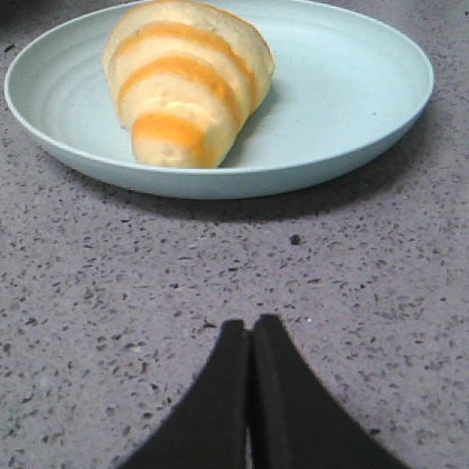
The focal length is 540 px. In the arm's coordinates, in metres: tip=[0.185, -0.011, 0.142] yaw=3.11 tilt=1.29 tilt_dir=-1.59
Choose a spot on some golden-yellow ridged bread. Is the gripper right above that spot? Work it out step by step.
Golden-yellow ridged bread: pixel (188, 79)
Going straight down, the gripper lands at: (266, 450)
Gap right in the image ≈ -0.025 m
Gap up in the image ≈ 0.134 m
Image right, in the arm's axes = (cos(yaw), sin(yaw)) = (cos(3.11), sin(3.11)) = (-1.000, 0.032)
Image up, in the arm's axes = (-sin(yaw), cos(yaw)) = (-0.032, -1.000)
Move = gap right · image right + gap up · image up = -0.025 · (-1.000, 0.032) + 0.134 · (-0.032, -1.000) = (0.021, -0.135) m
Target = tip + move = (0.185, -0.011) + (0.021, -0.135) = (0.206, -0.146) m
Distance to move = √(0.021² + (-0.135)²) = 0.137 m
Lined up (within 0.02 m)? 0.137 ≥ 0.02, so no
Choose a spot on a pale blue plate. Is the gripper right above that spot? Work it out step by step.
Pale blue plate: pixel (352, 89)
Going straight down, the gripper lands at: (266, 450)
Gap right in the image ≈ 0.053 m
Gap up in the image ≈ 0.196 m
Image right, in the arm's axes = (cos(yaw), sin(yaw)) = (cos(3.11), sin(3.11)) = (-1.000, 0.032)
Image up, in the arm's axes = (-sin(yaw), cos(yaw)) = (-0.032, -1.000)
Move = gap right · image right + gap up · image up = 0.053 · (-1.000, 0.032) + 0.196 · (-0.032, -1.000) = (-0.059, -0.194) m
Target = tip + move = (0.185, -0.011) + (-0.059, -0.194) = (0.126, -0.205) m
Distance to move = √((-0.059)² + (-0.194)²) = 0.203 m
Lined up (within 0.02 m)? 0.203 ≥ 0.02, so no
